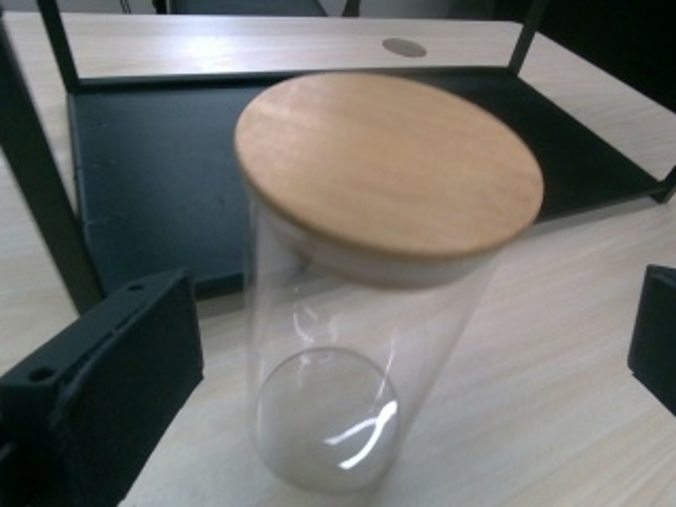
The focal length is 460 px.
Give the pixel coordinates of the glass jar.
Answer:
[366, 307]

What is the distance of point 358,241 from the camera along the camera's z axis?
0.077 m

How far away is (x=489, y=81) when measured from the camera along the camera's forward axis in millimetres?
434

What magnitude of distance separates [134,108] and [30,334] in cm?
16.9

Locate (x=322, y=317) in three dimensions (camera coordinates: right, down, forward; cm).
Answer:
(-0.3, 1.4, 9.9)

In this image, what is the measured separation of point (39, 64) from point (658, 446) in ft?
1.515

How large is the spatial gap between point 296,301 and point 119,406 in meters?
0.041

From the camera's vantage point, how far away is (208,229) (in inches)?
9.42

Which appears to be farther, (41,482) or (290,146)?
(290,146)

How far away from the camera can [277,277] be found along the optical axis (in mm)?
99

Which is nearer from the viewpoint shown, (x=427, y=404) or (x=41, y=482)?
(x=41, y=482)

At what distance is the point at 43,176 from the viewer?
0.447ft

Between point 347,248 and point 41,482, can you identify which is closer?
point 41,482

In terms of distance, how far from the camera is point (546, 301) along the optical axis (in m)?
0.252

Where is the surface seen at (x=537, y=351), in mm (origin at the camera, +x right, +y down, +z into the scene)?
(102, 50, 226)

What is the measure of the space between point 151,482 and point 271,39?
413 millimetres

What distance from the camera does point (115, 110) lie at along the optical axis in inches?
11.93

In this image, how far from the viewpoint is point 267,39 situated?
1.492 feet
